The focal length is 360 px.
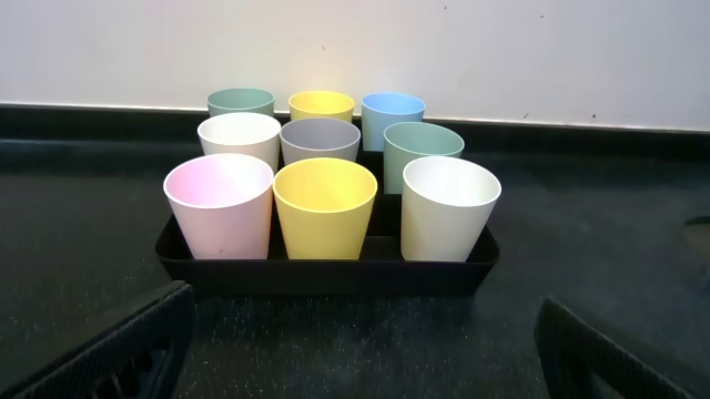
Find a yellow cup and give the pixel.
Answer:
(324, 207)

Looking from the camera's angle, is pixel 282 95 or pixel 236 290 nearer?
pixel 236 290

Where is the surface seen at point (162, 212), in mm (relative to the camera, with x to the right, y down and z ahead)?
(-189, 12, 367)

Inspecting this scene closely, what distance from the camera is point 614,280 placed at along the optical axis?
0.319 metres

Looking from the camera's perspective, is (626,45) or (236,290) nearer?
(236,290)

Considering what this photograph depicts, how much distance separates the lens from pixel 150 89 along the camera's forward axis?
18.16 inches

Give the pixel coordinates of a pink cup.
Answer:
(220, 205)

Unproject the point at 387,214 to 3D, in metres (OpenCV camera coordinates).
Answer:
(0.038, 0.013, 0.339)

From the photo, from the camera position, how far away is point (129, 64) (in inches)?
17.49

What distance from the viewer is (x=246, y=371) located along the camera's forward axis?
22.8 cm

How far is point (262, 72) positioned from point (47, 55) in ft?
0.853

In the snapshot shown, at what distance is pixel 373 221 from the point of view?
34.5cm

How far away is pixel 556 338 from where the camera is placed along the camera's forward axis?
0.272ft

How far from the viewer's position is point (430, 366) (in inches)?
9.41

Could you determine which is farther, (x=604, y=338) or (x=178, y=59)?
(x=178, y=59)

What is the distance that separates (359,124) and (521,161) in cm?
24.0

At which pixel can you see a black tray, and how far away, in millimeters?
[333,273], 265 millimeters

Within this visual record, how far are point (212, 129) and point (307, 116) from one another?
0.328 feet

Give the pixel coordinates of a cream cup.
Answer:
(447, 207)

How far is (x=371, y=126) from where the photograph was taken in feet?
1.382

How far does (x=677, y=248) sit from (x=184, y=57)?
23.30 inches
